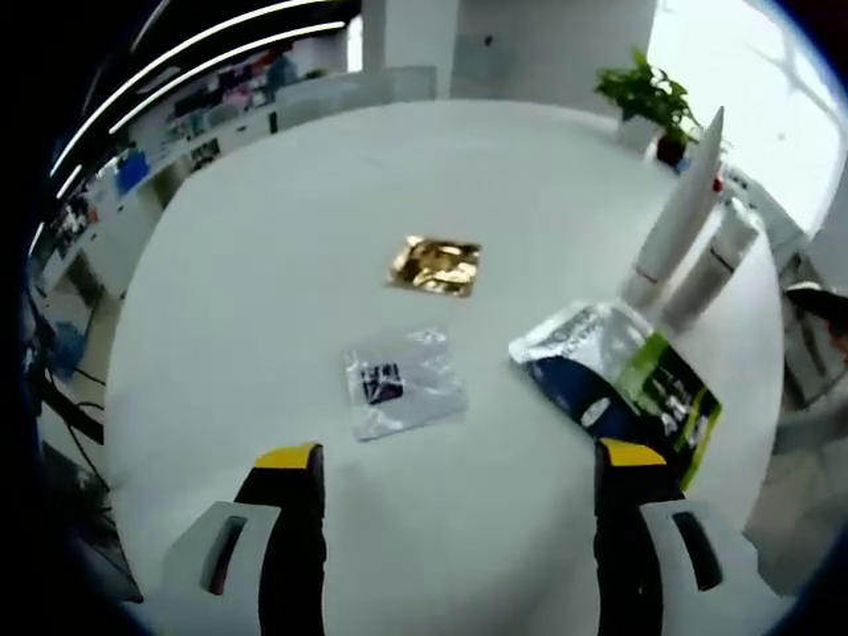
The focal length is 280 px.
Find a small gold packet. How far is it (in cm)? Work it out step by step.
Position in the image: (433, 265)
Edge pixels: (394, 259), (476, 271)
Span in the image = sqrt((476 - 394)^2 + (271 - 259)^2) = 83 px
Physical span: about 6.6 cm
Depth = focal length * physical span / span in the image = 280 * 6.6 / 83 = 22.3 cm
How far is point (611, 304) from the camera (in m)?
0.204
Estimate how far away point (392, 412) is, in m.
0.148
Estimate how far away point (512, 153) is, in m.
0.403
